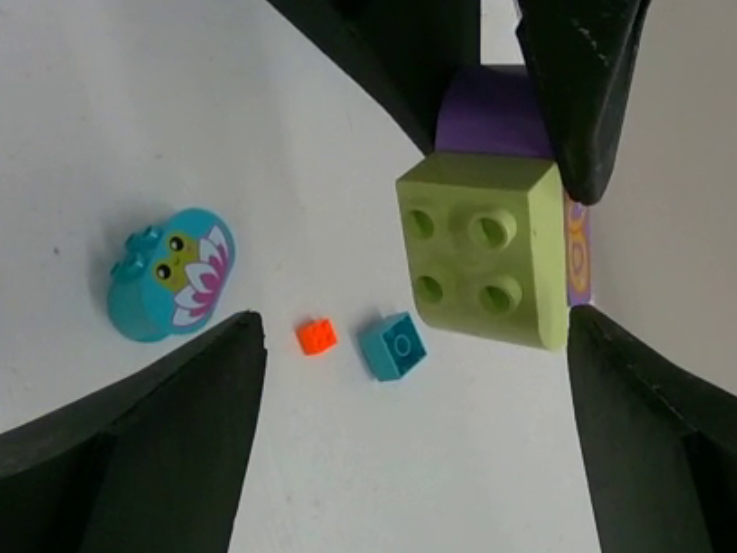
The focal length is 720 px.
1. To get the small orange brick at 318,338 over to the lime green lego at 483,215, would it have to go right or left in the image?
right
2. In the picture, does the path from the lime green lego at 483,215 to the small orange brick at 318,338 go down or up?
down
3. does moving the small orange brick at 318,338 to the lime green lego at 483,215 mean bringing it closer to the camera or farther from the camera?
closer
